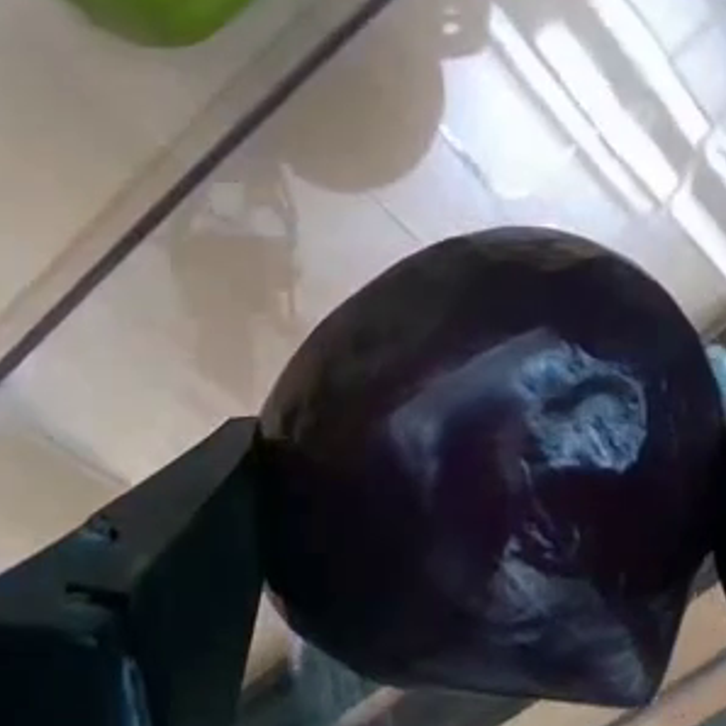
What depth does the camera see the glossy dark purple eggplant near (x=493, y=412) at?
Approximately 8.5 centimeters.
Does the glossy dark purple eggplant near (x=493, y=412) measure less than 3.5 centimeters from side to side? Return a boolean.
False
